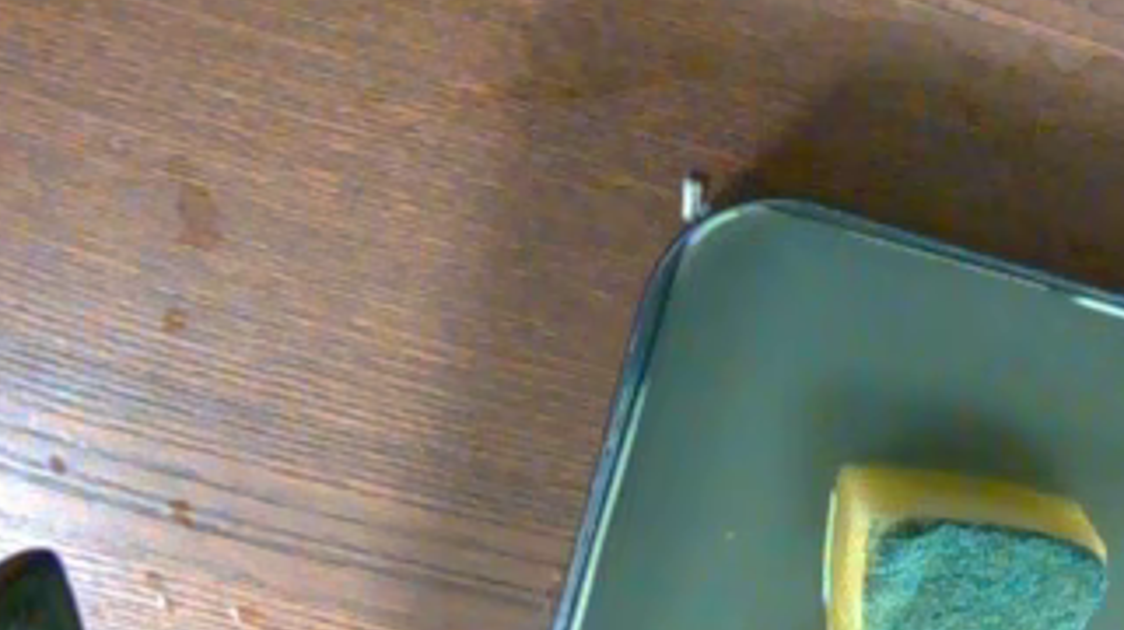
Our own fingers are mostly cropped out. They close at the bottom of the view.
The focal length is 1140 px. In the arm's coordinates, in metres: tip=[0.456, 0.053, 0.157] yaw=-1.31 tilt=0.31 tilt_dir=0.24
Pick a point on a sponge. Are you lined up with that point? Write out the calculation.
Sponge: pixel (961, 554)
Going straight down, the gripper lands at: (639, 248)
Gap right in the picture ≈ 0.068 m
Gap up in the picture ≈ -0.060 m
Picture right, in the arm's axes = (cos(yaw), sin(yaw)) = (cos(-1.31), sin(-1.31)) = (0.258, -0.966)
Picture up, in the arm's axes = (-sin(yaw), cos(yaw)) = (0.966, 0.258)
Move = gap right · picture right + gap up · picture up = 0.068 · (0.258, -0.966) + (-0.060) · (0.966, 0.258) = (-0.040, -0.081) m
Target = tip + move = (0.456, 0.053) + (-0.040, -0.081) = (0.416, -0.028) m
Distance to move = √((-0.040)² + (-0.081)²) = 0.090 m
Lined up (within 0.02 m)? 0.090 ≥ 0.02, so no
